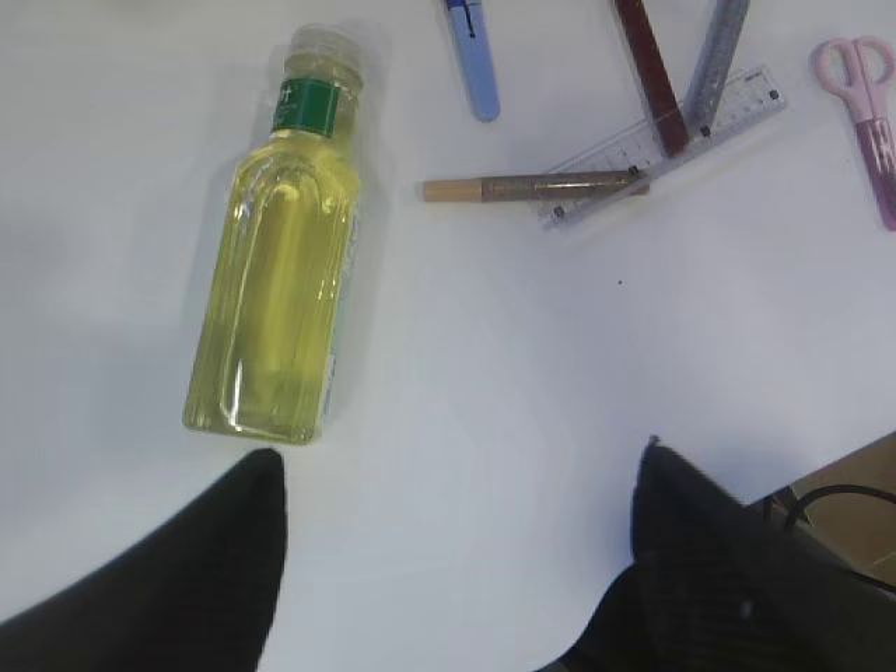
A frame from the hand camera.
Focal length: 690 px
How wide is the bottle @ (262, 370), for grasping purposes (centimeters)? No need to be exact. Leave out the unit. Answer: 6
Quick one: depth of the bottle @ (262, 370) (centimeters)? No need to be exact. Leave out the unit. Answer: 31
